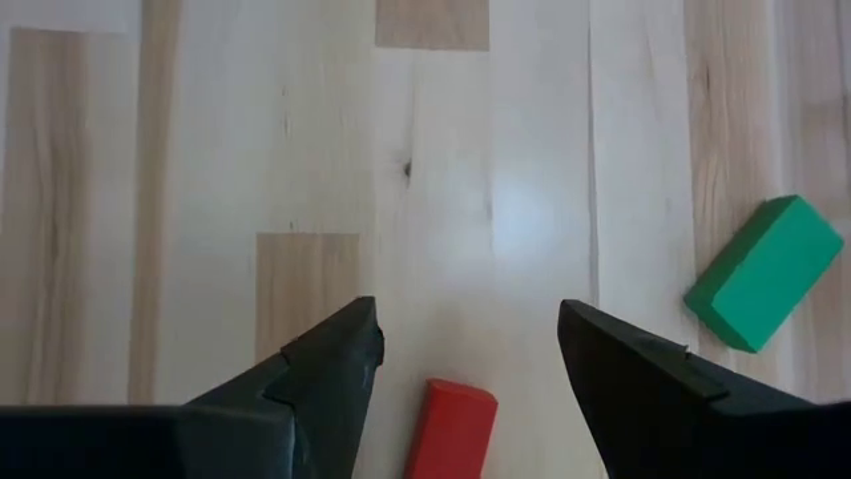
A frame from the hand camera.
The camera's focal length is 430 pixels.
To swap the green block located at (766, 272) and the red bar, which way should someone at the camera slide the green block located at (766, 272), left or right? Answer: Left.
Moving your eyes upward from the bottom of the picture, which do you hit first: the red bar or the green block located at (766, 272)? Answer: The red bar.
A curtain drawn across the picture starting from the left side would cover which first, the red bar or the green block located at (766, 272)? Answer: The red bar.
